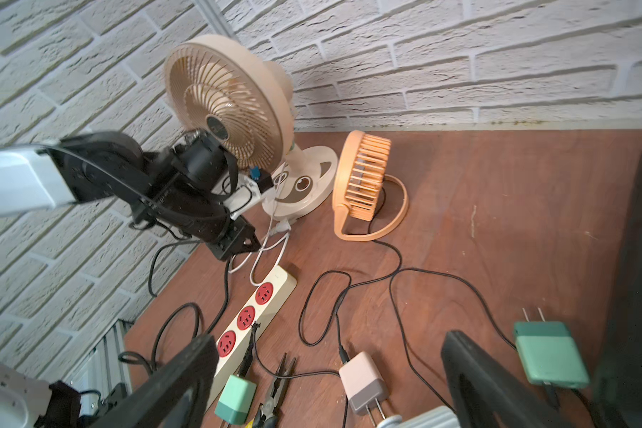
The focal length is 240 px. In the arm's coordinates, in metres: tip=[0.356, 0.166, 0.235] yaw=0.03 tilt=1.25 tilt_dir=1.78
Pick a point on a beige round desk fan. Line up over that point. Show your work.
Beige round desk fan: at (229, 91)
Going straight down, the gripper lands at: (440, 409)
Error right in the image ≈ -0.166 m
Error up in the image ≈ 0.349 m
Image right, in the arm's axes = (cos(yaw), sin(yaw)) = (cos(0.03), sin(0.03)) = (1.000, 0.030)
Image up, in the arm's axes = (-sin(yaw), cos(yaw)) = (-0.030, 1.000)
Move = error right * image right + error up * image up = -0.166 * (1.000, 0.030) + 0.349 * (-0.030, 1.000) = (-0.176, 0.344) m
New position = tip + move = (0.356, 0.166) + (-0.176, 0.344) = (0.180, 0.510) m
Distance to move = sqrt((-0.176)^2 + 0.344^2) = 0.386 m
Lined up to begin with (within 0.02 m)? 0.386 >= 0.02, so no
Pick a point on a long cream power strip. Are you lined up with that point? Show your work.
Long cream power strip: at (265, 302)
Going straight down, the gripper lands at: (440, 409)
Error right in the image ≈ -0.233 m
Error up in the image ≈ 0.137 m
Image right, in the arm's axes = (cos(yaw), sin(yaw)) = (cos(0.03), sin(0.03)) = (1.000, 0.030)
Image up, in the arm's axes = (-sin(yaw), cos(yaw)) = (-0.030, 1.000)
Move = error right * image right + error up * image up = -0.233 * (1.000, 0.030) + 0.137 * (-0.030, 1.000) = (-0.237, 0.130) m
New position = tip + move = (0.356, 0.166) + (-0.237, 0.130) = (0.119, 0.296) m
Distance to move = sqrt((-0.237)^2 + 0.130^2) = 0.270 m
Lined up (within 0.02 m)? 0.270 >= 0.02, so no
